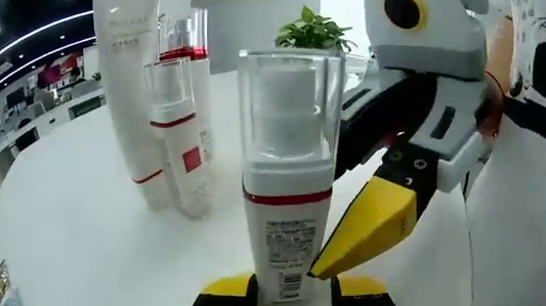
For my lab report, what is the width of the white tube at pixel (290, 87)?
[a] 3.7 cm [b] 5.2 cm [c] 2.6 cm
[c]
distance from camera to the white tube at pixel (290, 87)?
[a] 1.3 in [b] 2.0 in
[b]
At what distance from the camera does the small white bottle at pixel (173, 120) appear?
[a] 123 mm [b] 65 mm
[a]
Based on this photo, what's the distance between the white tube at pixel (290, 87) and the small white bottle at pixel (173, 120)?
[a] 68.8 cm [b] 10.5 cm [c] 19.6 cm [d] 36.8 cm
[b]
